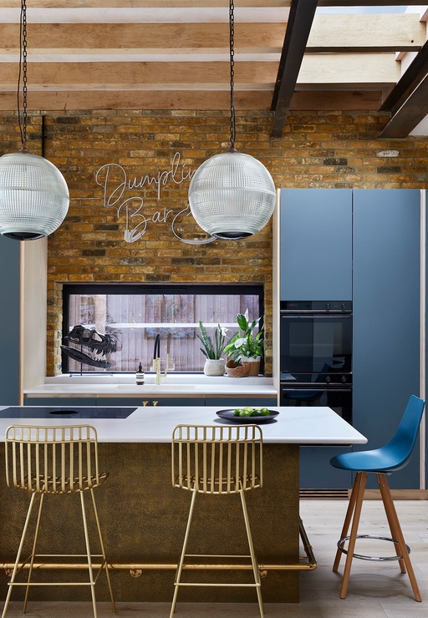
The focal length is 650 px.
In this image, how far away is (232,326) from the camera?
18.5ft

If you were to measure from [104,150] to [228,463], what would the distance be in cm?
366

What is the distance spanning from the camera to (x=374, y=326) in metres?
4.95

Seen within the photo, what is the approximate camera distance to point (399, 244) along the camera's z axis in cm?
498

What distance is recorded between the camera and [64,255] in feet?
18.1

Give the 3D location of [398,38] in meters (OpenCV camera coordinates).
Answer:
(1.15, -1.69, 4.13)

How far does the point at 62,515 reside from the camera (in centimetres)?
312

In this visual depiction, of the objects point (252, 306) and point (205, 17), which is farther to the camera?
point (252, 306)

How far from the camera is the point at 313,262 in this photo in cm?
499

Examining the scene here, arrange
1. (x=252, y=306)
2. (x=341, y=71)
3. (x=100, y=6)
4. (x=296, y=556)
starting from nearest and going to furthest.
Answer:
(x=296, y=556), (x=100, y=6), (x=341, y=71), (x=252, y=306)

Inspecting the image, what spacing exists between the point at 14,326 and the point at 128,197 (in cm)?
147

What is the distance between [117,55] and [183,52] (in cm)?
64

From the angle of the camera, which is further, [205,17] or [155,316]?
[155,316]

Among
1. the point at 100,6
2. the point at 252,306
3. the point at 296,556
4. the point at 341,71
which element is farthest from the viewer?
the point at 252,306

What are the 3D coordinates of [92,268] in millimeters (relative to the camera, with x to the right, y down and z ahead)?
(-1031, -342, 5498)

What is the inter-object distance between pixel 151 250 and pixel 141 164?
739mm

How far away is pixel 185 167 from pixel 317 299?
161cm

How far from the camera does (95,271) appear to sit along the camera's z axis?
5.49 m

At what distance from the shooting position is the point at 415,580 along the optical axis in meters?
3.15

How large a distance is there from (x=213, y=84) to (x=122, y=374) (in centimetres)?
249

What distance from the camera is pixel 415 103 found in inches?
181

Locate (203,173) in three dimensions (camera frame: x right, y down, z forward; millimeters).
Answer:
(-47, -603, 2904)

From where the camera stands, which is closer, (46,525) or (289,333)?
(46,525)
